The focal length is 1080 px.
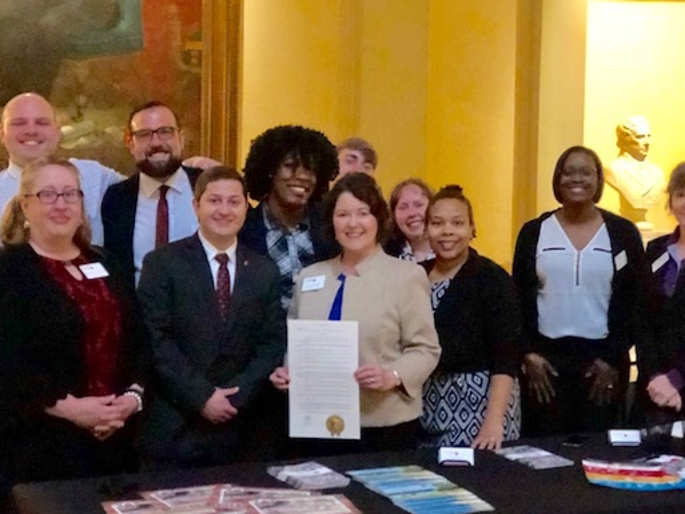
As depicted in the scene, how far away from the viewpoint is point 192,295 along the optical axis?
141 inches

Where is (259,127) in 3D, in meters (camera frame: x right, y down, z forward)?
(-0.60, -0.95, 7.88)

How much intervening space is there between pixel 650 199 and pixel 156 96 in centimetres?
422

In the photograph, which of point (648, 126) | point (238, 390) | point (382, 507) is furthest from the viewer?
point (648, 126)

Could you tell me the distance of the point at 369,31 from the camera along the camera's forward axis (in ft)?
26.2

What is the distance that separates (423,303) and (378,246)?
0.26 meters

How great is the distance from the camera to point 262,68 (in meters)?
7.86

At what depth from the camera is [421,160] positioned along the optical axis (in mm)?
8207

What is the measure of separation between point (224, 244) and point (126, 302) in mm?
411

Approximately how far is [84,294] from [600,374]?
210cm

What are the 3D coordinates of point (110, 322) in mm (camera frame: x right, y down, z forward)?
(-735, 207, 3419)

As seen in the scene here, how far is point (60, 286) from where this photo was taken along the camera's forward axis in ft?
11.1

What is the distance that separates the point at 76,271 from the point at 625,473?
181 centimetres

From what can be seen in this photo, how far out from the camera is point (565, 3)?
8535 millimetres

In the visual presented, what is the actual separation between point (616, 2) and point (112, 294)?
7.59 meters

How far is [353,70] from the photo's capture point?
26.4 feet

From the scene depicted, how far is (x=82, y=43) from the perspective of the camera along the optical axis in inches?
296

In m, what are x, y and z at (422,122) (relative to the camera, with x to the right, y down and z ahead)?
(0.61, -1.02, 8.18)

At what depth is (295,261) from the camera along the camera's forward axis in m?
4.02

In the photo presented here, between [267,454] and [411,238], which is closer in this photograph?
[267,454]

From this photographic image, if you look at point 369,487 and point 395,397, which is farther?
point 395,397

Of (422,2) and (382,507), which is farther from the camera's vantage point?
(422,2)

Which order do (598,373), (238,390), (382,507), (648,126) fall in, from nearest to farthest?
1. (382,507)
2. (238,390)
3. (598,373)
4. (648,126)
